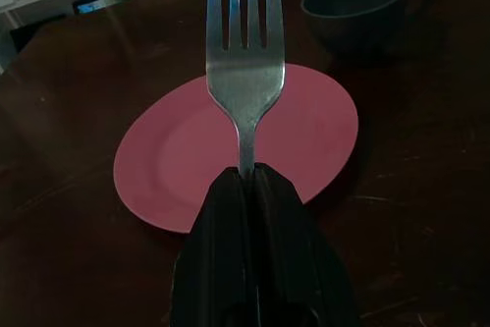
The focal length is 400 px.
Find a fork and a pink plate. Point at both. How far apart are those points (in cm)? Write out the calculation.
Fork: at (245, 75), depth ≈ 12.0 cm
Pink plate: at (182, 143), depth ≈ 33.9 cm
Difference in the image plane ≈ 4.3 cm
Depth difference = 33.9 − 12.0 = 21.9 cm
Distance = √(difference in the image plane² + depth difference²) = √(4.3² + 21.9²) = 22.3 cm
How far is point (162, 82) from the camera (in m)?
0.452
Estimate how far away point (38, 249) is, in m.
0.316
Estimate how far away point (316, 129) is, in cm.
29.8
